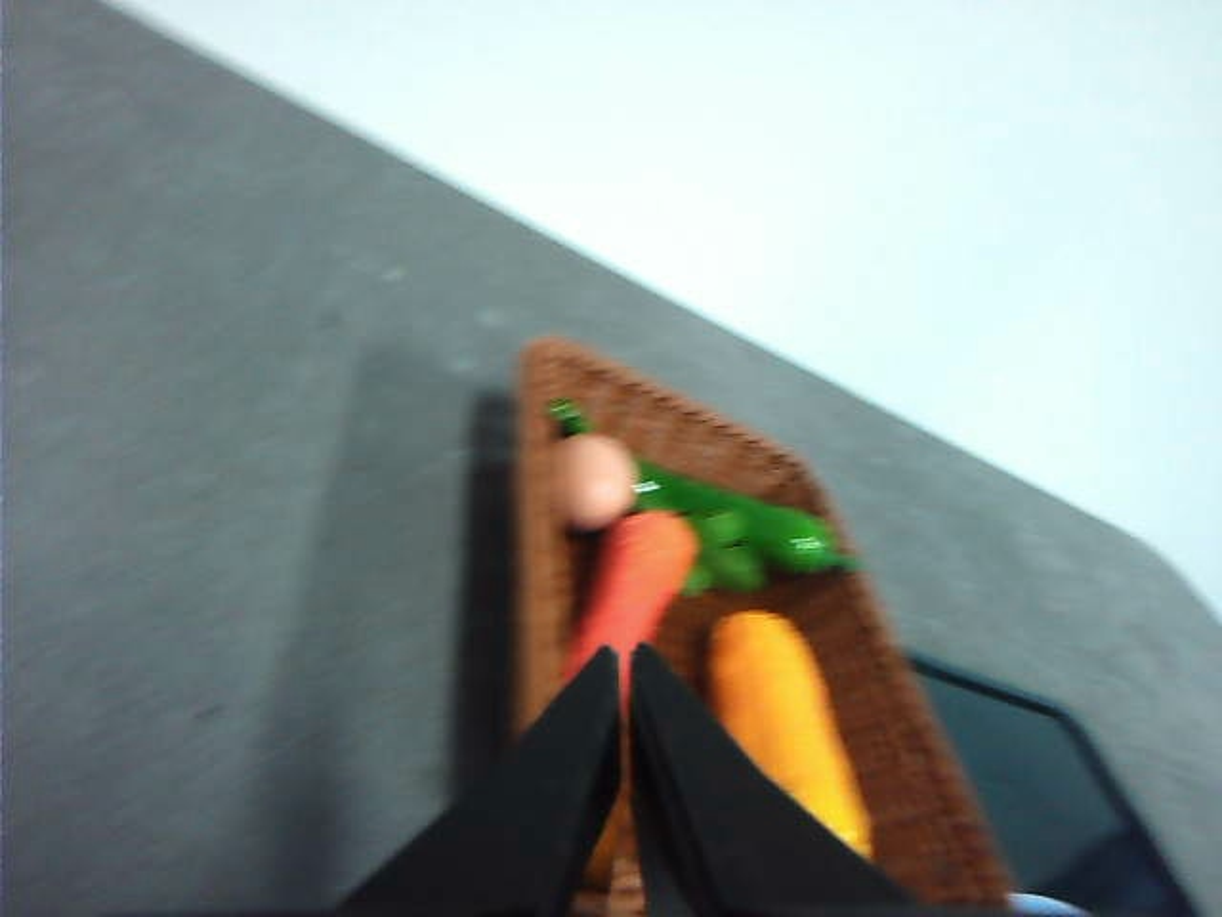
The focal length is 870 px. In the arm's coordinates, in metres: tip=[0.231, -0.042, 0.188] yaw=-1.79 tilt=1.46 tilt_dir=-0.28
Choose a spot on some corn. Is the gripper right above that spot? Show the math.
Corn: at (787, 726)
Going straight down, the gripper lands: below the image
Offset right in the image ≈ 0.131 m
Offset up in the image ≈ 0.150 m
Image right, in the arm's axes = (cos(yaw), sin(yaw)) = (cos(-1.79), sin(-1.79)) = (-0.217, -0.976)
Image up, in the arm's axes = (-sin(yaw), cos(yaw)) = (0.976, -0.217)
Move = offset right × image right + offset up × image up = 0.131 × (-0.217, -0.976) + 0.150 × (0.976, -0.217) = (0.118, -0.160) m
Goal = tip + move = (0.231, -0.042) + (0.118, -0.160) = (0.349, -0.202) m
Length of the move = √(0.118² + (-0.160)²) = 0.199 m
Lined up (within 0.02 m)? 0.199 ≥ 0.02, so no
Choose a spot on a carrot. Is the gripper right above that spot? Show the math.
Carrot: at (631, 575)
Going straight down, the gripper lands: below the image
Offset right in the image ≈ 0.064 m
Offset up in the image ≈ 0.202 m
Image right, in the arm's axes = (cos(yaw), sin(yaw)) = (cos(-1.79), sin(-1.79)) = (-0.217, -0.976)
Image up, in the arm's axes = (-sin(yaw), cos(yaw)) = (0.976, -0.217)
Move = offset right × image right + offset up × image up = 0.064 × (-0.217, -0.976) + 0.202 × (0.976, -0.217) = (0.183, -0.106) m
Goal = tip + move = (0.231, -0.042) + (0.183, -0.106) = (0.414, -0.148) m
Length of the move = √(0.183² + (-0.106)²) = 0.211 m
Lined up (within 0.02 m)? 0.211 ≥ 0.02, so no
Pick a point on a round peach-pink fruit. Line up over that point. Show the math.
Round peach-pink fruit: at (596, 480)
Going straight down, the gripper lands: below the image
Offset right in the image ≈ 0.041 m
Offset up in the image ≈ 0.253 m
Image right, in the arm's axes = (cos(yaw), sin(yaw)) = (cos(-1.79), sin(-1.79)) = (-0.217, -0.976)
Image up, in the arm's axes = (-sin(yaw), cos(yaw)) = (0.976, -0.217)
Move = offset right × image right + offset up × image up = 0.041 × (-0.217, -0.976) + 0.253 × (0.976, -0.217) = (0.238, -0.095) m
Goal = tip + move = (0.231, -0.042) + (0.238, -0.095) = (0.469, -0.137) m
Length of the move = √(0.238² + (-0.095)²) = 0.256 m
Lined up before moving (within 0.02 m)? 0.256 ≥ 0.02, so no
